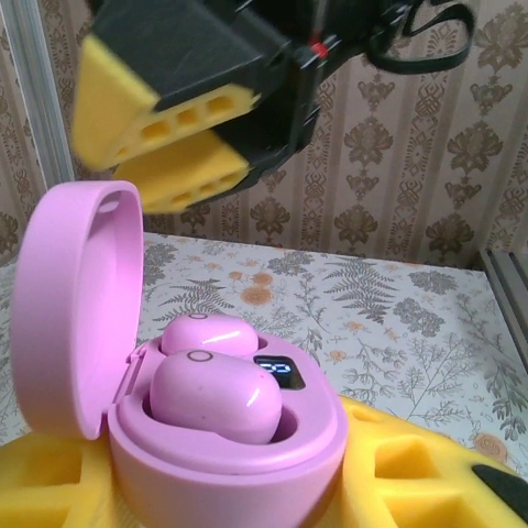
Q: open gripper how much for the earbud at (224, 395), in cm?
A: 1.2 cm
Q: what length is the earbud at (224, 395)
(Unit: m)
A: 0.020 m
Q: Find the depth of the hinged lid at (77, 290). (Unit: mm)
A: 51 mm
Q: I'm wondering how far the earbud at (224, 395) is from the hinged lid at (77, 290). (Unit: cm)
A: 2.6 cm
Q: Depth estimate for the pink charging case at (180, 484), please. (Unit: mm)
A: 54 mm
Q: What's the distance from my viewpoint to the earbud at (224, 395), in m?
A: 0.061 m
